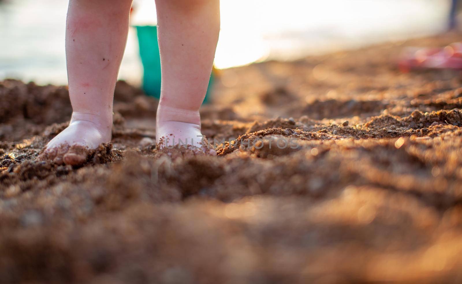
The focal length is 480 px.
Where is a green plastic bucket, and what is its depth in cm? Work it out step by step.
Pixel: (154, 62)
Edge pixels: (135, 26), (204, 102)
Apparent size = sqrt((204 - 135)^2 + (102 - 26)^2) = 103 px
True size: about 19.0 cm
Depth = focal length * true size / apparent size = 480 * 19.0 / 103 = 88.5 cm
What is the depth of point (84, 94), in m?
0.449
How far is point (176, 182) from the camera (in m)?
0.346
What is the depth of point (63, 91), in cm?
69.7
